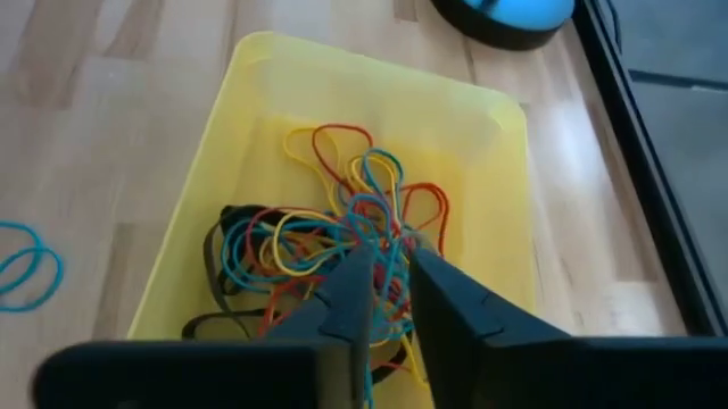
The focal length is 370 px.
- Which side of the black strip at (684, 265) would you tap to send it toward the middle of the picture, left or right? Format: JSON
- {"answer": "right"}
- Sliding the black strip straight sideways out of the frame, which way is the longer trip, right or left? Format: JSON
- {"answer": "left"}
